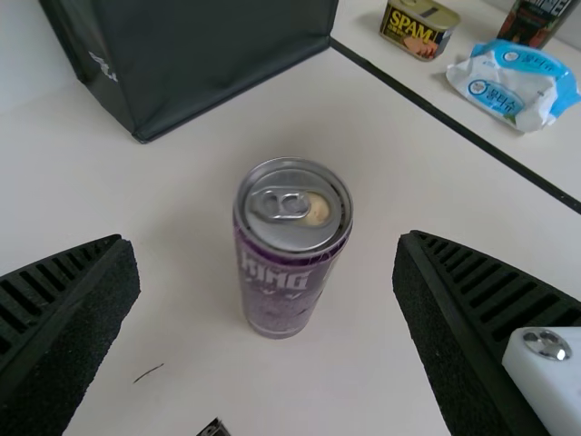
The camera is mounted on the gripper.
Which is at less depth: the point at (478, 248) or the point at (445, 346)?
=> The point at (445, 346)
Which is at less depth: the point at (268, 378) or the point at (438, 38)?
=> The point at (268, 378)
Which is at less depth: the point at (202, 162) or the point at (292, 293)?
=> The point at (292, 293)
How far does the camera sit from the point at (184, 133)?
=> ~37.6cm
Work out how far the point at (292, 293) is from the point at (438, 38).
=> ~43.1cm
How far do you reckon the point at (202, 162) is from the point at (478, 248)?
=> ~28.5cm
